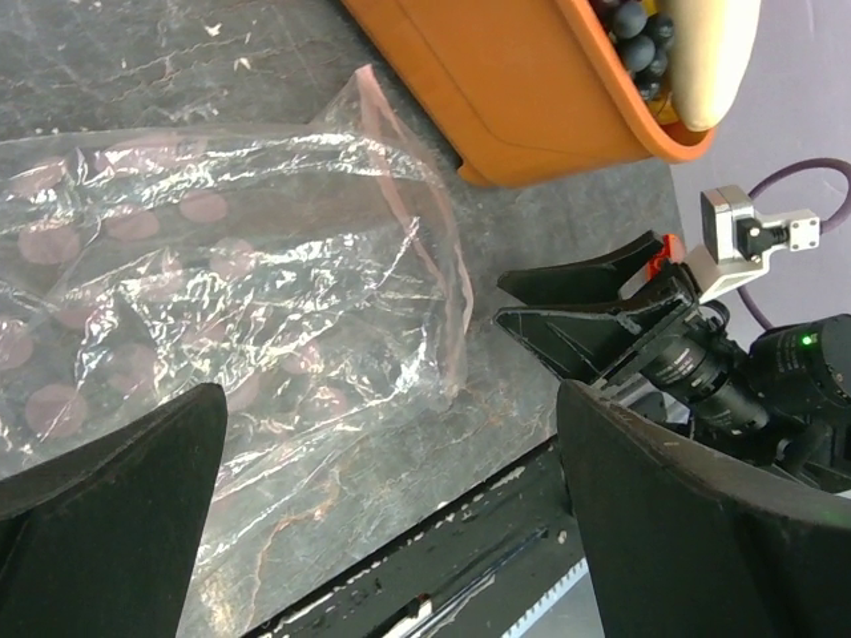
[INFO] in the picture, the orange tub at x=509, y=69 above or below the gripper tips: above
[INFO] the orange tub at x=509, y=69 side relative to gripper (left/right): right
